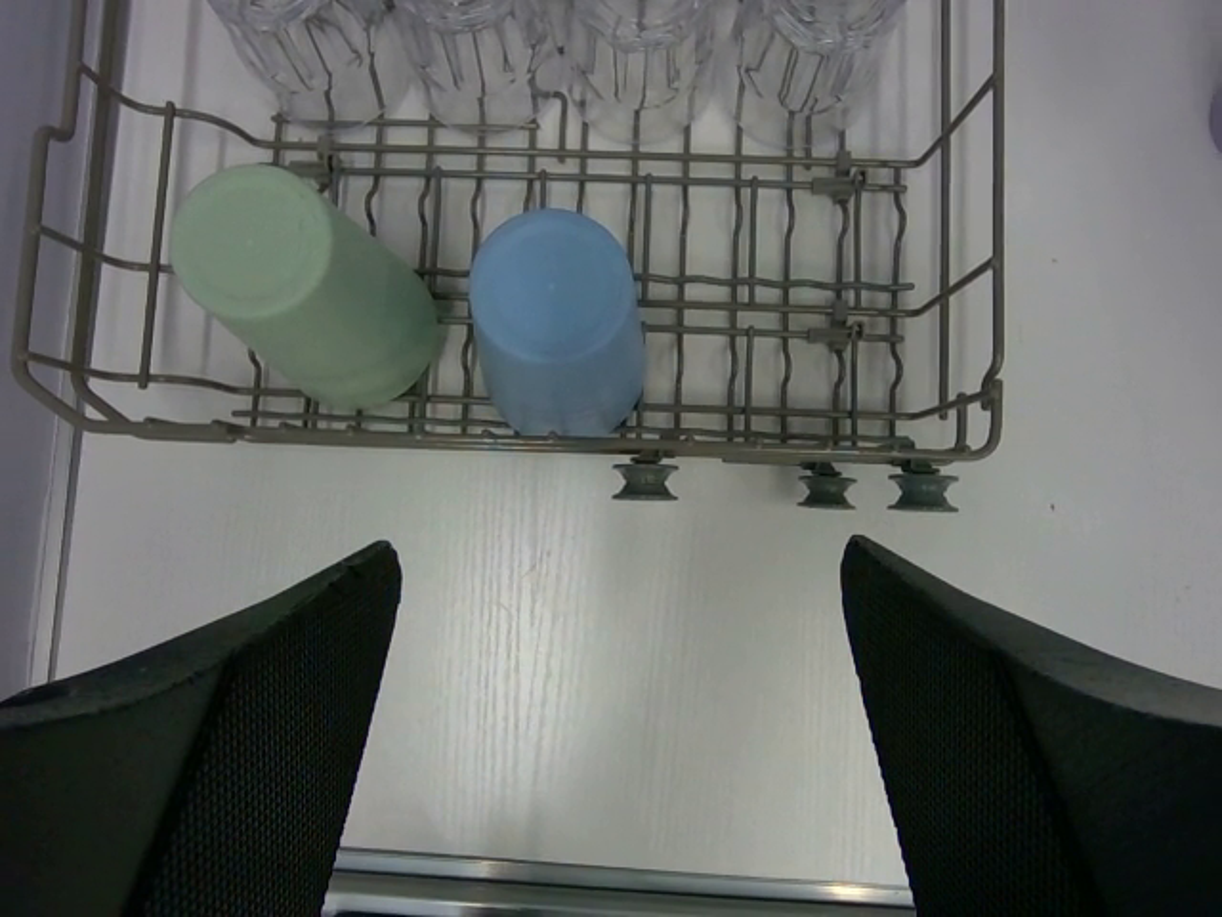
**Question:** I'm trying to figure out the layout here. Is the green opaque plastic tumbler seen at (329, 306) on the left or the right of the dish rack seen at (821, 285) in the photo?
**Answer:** left

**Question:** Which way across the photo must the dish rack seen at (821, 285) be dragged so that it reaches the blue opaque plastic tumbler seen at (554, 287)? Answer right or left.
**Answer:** left

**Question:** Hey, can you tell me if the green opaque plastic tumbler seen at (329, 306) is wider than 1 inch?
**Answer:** yes

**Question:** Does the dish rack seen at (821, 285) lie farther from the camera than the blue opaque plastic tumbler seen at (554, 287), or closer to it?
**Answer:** farther

